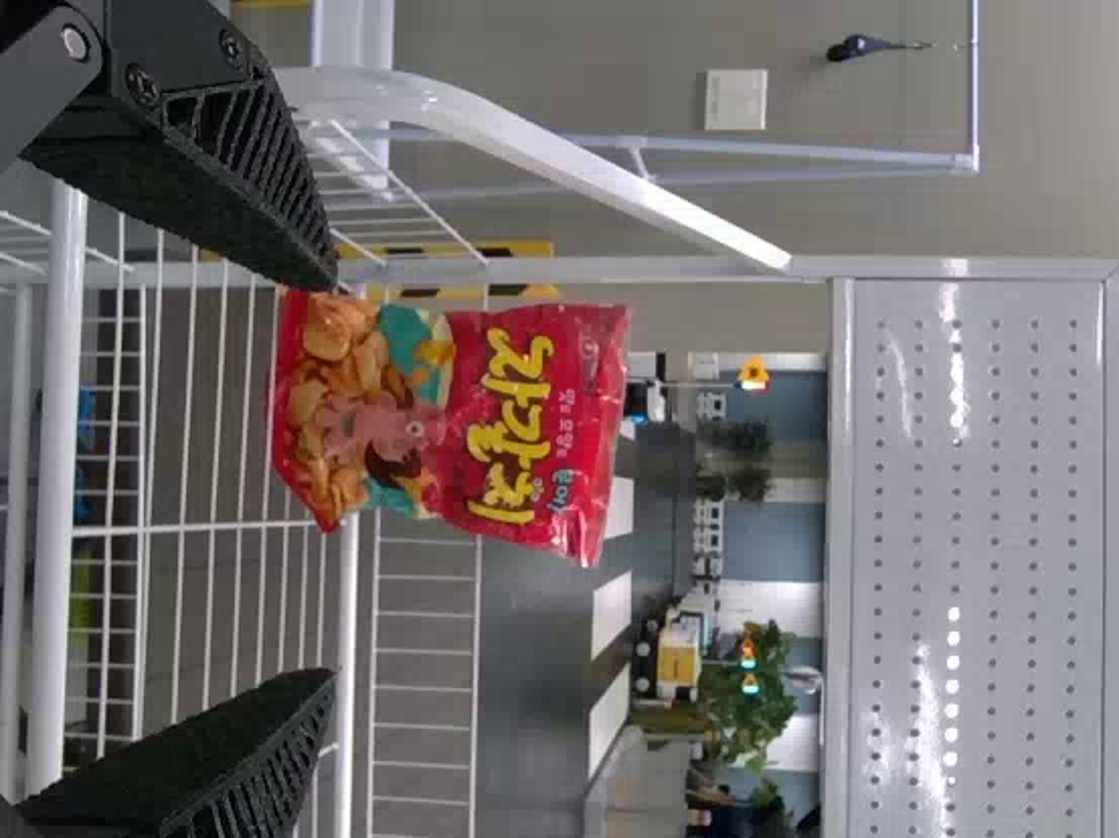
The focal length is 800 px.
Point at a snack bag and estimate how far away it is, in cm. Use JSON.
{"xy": [474, 420], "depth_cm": 47.5}
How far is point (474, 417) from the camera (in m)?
0.475
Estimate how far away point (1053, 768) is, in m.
0.517
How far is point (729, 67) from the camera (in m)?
1.589
